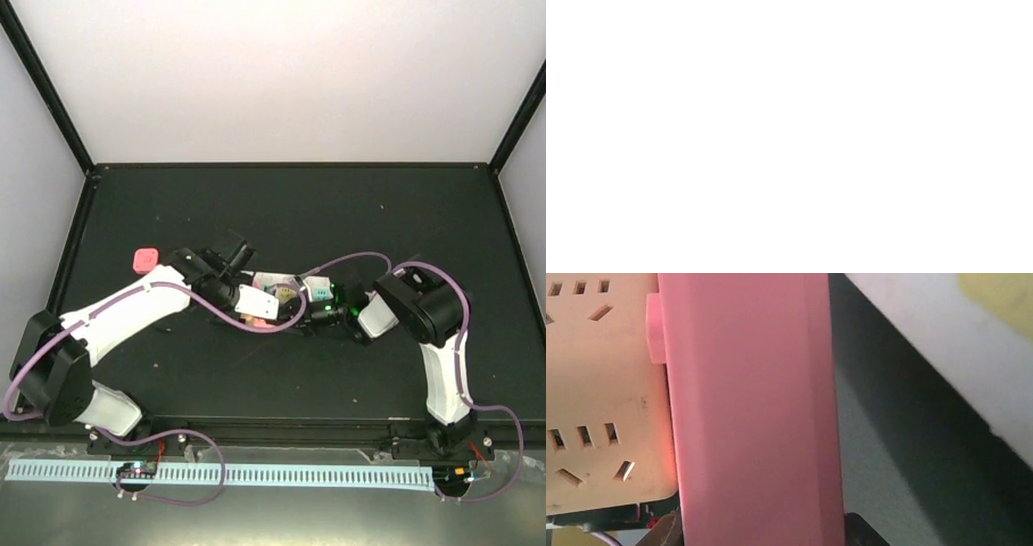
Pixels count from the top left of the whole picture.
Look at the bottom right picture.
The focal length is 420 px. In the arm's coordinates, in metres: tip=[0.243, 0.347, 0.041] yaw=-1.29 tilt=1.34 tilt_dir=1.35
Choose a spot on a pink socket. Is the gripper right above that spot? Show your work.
Pink socket: at (746, 346)
Where the gripper would land: (916, 521)
Gap right in the picture ≈ 0.024 m (as if seen from straight overhead; perspective puts the point's pixel left of the landing spot)
Gap up in the picture ≈ 0.040 m
Picture right, in the arm's axes = (cos(yaw), sin(yaw)) = (cos(-1.29), sin(-1.29)) = (0.277, -0.961)
Picture up, in the arm's axes = (-sin(yaw), cos(yaw)) = (0.961, 0.277)
Move = gap right · picture right + gap up · picture up = 0.024 · (0.277, -0.961) + 0.040 · (0.961, 0.277) = (0.045, -0.012) m
Target = tip + move = (0.243, 0.347) + (0.045, -0.012) = (0.288, 0.335) m
Length of the move = √(0.045² + (-0.012)²) = 0.047 m
Lined up (within 0.02 m)? 0.047 ≥ 0.02, so no
